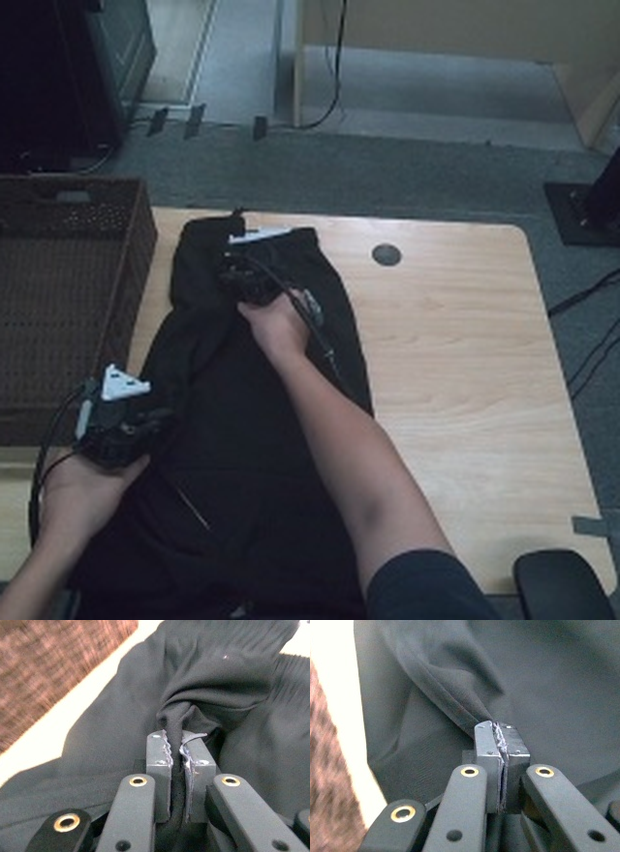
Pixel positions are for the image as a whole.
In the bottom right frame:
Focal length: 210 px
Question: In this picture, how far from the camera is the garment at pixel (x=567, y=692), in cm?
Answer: 22 centimetres

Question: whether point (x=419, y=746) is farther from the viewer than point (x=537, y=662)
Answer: No

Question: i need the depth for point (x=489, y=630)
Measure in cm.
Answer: 22 centimetres

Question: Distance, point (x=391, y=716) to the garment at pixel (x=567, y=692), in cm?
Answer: 18 centimetres

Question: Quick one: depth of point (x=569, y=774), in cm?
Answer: 19 centimetres

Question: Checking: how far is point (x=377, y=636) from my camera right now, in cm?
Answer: 21 centimetres

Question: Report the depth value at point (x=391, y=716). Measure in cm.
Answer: 19 centimetres

